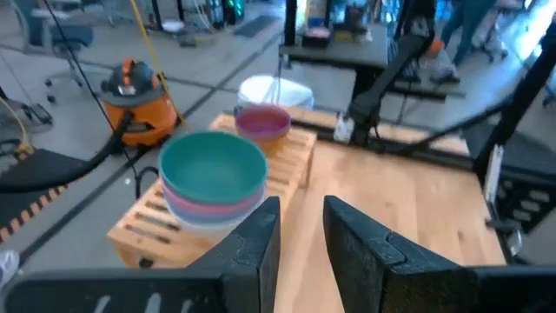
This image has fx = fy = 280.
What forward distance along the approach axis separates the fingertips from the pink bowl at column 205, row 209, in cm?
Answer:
20.9 centimetres
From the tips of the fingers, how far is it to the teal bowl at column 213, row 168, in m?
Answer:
0.350 metres
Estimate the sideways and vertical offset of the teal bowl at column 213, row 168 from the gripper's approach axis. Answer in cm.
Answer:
11.6 centimetres left; 10.8 centimetres down
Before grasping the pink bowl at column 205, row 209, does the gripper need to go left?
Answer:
yes
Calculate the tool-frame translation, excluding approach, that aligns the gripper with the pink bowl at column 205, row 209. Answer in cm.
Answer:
10.3 centimetres left; 12.1 centimetres down
